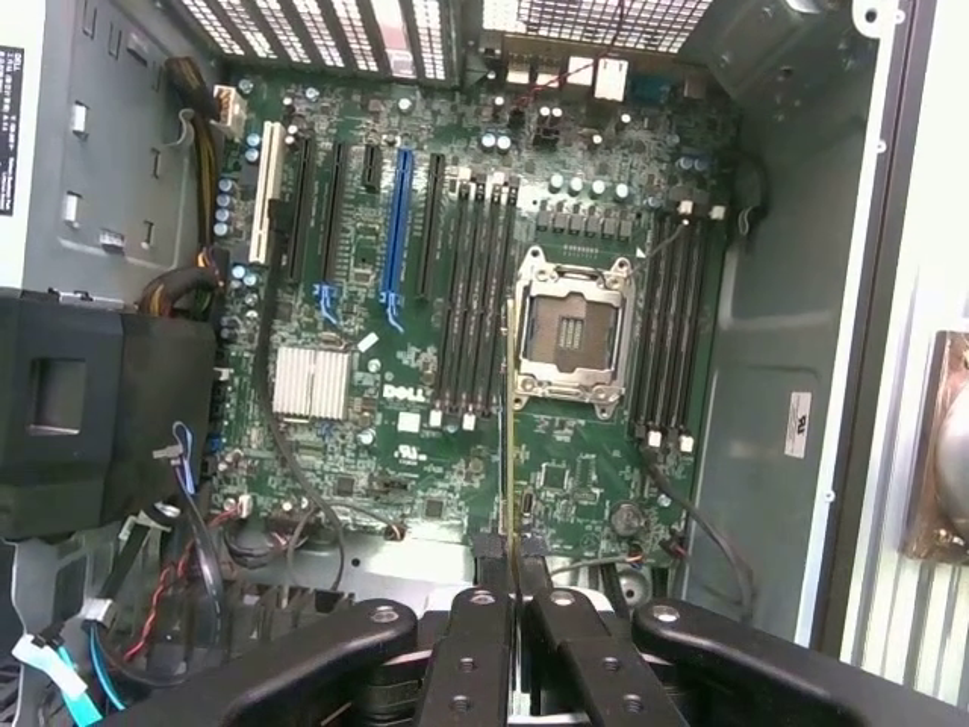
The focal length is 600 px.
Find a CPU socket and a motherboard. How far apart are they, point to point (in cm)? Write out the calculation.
CPU socket: at (573, 306), depth ≈ 37.6 cm
Motherboard: at (462, 220), depth ≈ 37.4 cm
Gap in the image plane ≈ 8.8 cm
Depth gap = 37.6 - 37.4 = 0.2 cm
Straight-line distance = √(gap in the image plane² + depth gap²) = √(8.8² + 0.2²) = 8.8 cm
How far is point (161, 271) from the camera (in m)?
0.332
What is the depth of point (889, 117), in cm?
22.9
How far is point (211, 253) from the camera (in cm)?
34.8
